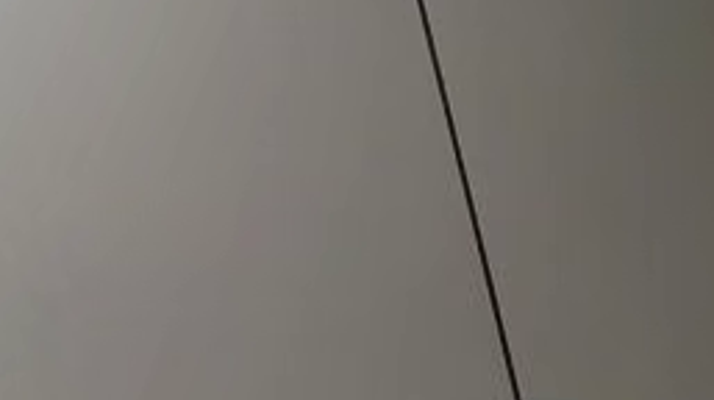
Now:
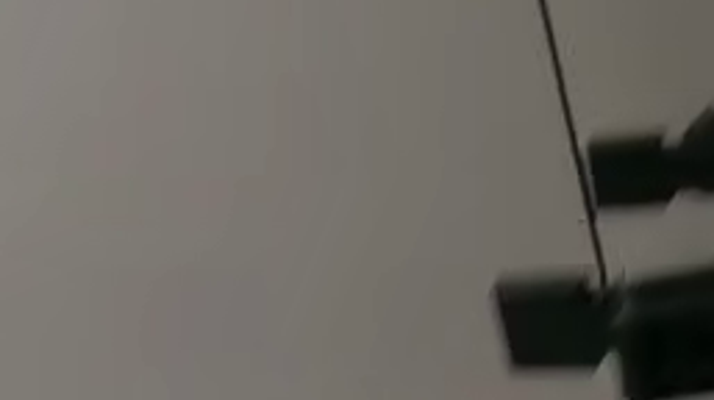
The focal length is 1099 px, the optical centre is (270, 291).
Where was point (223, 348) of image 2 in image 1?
out of view
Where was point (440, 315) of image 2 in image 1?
out of view
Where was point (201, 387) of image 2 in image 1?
out of view
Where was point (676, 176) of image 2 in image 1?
out of view
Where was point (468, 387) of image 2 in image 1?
out of view
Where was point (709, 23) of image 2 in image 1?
out of view
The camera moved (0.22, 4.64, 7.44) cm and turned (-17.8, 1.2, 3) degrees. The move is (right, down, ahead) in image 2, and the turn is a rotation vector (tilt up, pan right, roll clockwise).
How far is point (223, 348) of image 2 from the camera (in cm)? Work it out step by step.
In image 1: out of view, so can't triangulate
Depth ≈ 40.2 cm
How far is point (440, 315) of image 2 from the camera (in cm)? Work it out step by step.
In image 1: out of view, so can't triangulate
Depth ≈ 45.1 cm
